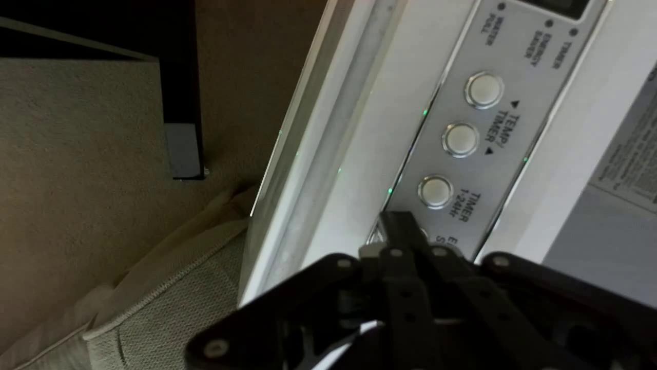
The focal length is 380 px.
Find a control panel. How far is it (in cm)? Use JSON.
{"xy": [475, 170], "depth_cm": 16.7}
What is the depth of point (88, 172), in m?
1.04
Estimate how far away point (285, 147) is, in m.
0.27
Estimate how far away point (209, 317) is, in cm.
34.6
